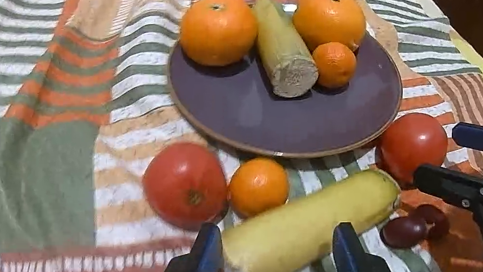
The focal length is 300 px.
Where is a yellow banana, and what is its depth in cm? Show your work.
Location: (306, 228)
Edge pixels: (294, 199), (319, 259)
Apparent size = sqrt((319 - 294)**2 + (259 - 199)**2) = 65 px
Real size ~ 3.4 cm
Depth = focal length * real size / apparent size = 300 * 3.4 / 65 = 15.7 cm
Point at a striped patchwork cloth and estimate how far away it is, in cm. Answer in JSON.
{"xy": [52, 115], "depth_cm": 18.1}
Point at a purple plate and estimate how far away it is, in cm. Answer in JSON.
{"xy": [239, 115], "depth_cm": 20.5}
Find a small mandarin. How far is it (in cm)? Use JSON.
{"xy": [334, 64], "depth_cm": 21.2}
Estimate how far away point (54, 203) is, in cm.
14.5
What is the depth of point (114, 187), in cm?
16.0
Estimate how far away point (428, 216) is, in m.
0.162
